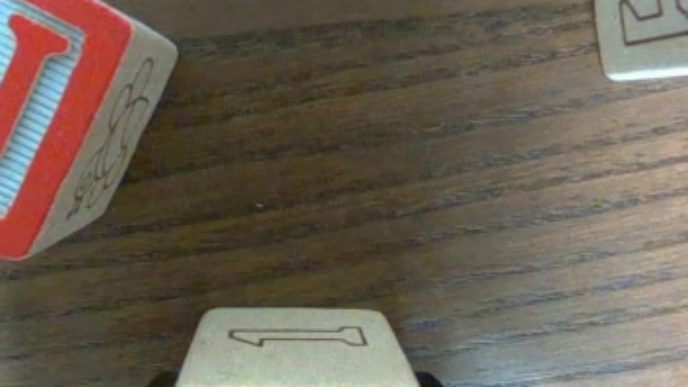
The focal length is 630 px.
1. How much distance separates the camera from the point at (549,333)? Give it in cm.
10.8 centimetres.
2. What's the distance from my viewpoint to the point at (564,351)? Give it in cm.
10.8 centimetres.
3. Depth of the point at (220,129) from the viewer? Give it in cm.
9.9 centimetres.
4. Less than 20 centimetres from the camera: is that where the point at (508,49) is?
Yes.
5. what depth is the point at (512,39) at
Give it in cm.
10.1 centimetres.
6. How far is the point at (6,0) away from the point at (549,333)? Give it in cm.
9.3 centimetres.
